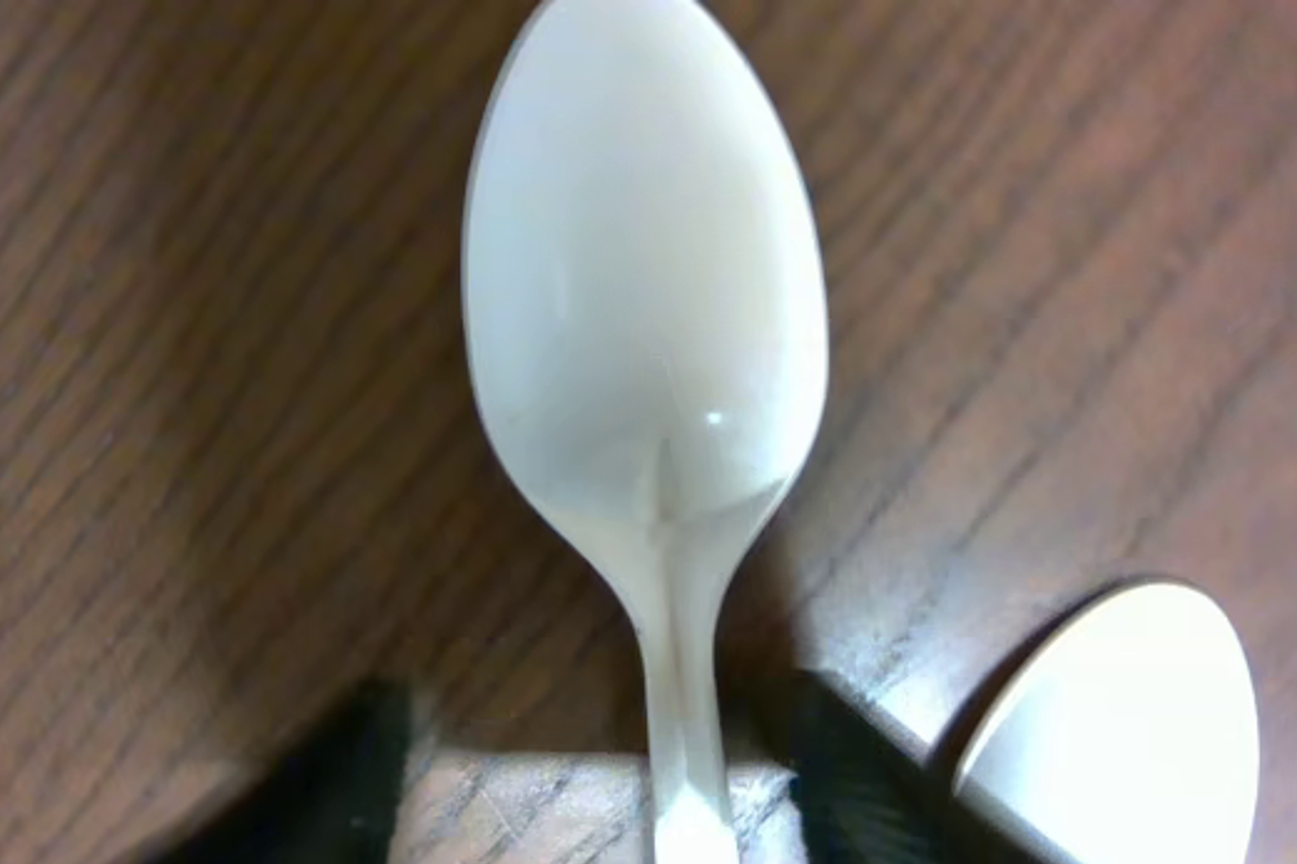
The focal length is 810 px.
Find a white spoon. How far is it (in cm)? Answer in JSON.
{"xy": [1114, 750], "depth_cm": 9.5}
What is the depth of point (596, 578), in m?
0.10
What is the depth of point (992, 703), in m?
0.10
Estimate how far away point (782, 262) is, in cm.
8.6
